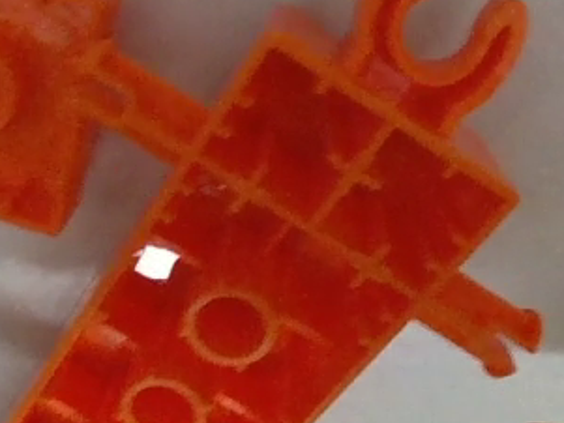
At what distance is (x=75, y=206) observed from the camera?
97mm

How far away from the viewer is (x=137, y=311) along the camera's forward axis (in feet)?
0.290

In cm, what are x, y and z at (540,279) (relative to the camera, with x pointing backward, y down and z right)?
(-10.8, 1.0, 3.6)

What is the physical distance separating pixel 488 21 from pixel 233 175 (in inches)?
1.22

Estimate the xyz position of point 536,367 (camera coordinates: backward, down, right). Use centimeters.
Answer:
(-11.4, 2.3, 3.7)

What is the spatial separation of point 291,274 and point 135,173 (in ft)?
0.102

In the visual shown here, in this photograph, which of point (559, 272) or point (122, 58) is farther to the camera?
point (559, 272)

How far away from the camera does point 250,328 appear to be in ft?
0.287

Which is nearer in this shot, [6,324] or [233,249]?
[233,249]

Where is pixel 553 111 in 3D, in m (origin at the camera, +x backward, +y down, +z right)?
(-0.098, -0.013, 0.034)

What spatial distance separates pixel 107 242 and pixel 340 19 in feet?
0.151

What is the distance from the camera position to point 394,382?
0.116 m

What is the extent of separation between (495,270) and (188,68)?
51 millimetres

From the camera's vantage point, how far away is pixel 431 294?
0.083m

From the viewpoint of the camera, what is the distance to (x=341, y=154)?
7.7 cm

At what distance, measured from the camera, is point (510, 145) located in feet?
0.327

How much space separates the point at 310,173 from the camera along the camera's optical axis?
0.259 ft

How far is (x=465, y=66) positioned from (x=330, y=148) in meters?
0.017

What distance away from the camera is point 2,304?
113mm

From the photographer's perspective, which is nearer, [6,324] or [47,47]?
[47,47]

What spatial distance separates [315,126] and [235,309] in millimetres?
25
